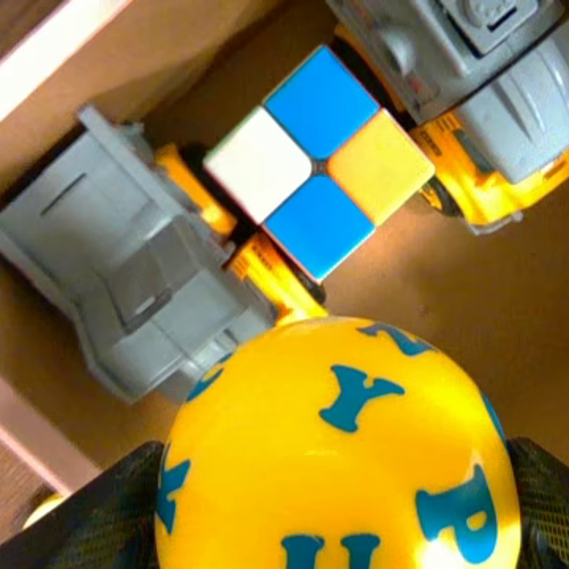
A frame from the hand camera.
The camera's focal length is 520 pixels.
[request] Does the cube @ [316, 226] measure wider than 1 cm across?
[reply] yes
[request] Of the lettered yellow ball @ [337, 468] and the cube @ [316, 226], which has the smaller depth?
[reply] The lettered yellow ball is in front.
